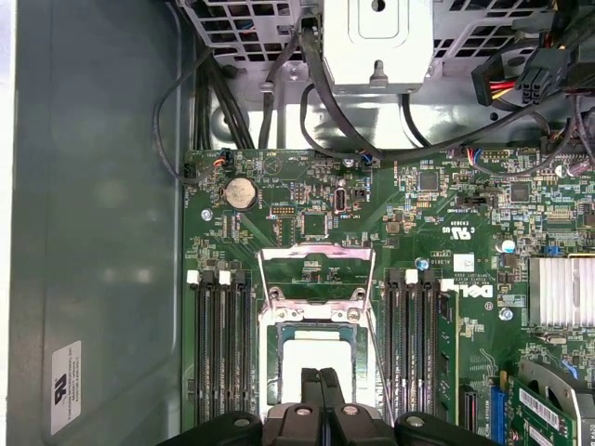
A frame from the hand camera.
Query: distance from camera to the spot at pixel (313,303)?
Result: 9.2 inches
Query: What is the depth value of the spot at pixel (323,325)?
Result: 9.3 inches
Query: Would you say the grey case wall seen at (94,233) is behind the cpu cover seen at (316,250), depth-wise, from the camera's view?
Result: nope
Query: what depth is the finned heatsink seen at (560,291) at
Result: 8.7 inches
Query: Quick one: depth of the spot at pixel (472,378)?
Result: 9.2 inches
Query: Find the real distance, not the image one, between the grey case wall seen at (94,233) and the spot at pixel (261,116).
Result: 5.9 inches
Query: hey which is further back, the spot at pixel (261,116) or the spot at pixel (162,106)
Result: the spot at pixel (261,116)
